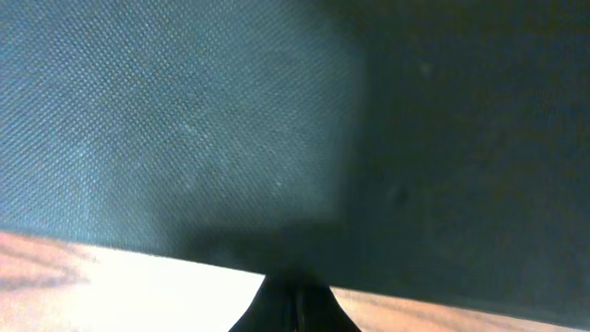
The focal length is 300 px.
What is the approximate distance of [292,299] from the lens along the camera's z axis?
0.235 feet

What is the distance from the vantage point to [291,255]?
10.1 cm

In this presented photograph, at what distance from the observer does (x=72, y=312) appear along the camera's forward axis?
14.2 cm

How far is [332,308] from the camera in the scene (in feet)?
0.206

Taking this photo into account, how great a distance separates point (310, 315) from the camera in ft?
0.198

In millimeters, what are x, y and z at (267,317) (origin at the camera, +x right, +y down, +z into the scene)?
(-5, 30, 59)

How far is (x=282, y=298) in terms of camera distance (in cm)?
6.7

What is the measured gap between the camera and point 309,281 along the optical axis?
2.93 inches

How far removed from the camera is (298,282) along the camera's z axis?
0.076 meters

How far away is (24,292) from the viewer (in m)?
0.142
